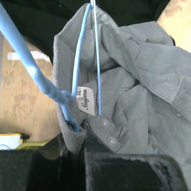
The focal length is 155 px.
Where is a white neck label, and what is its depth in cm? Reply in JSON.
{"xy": [85, 99], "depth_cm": 14.8}
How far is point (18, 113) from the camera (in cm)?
59.4
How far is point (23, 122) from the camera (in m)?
0.585
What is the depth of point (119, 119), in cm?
22.3
